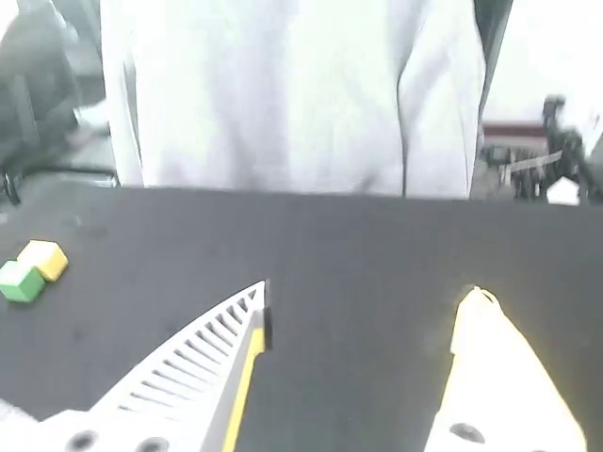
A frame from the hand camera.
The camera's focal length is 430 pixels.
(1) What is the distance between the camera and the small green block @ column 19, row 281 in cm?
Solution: Depth: 47.0 centimeters.
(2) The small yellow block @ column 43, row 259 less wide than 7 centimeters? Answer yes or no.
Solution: yes
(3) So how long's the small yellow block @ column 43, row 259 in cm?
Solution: Probably 5.2 centimeters.
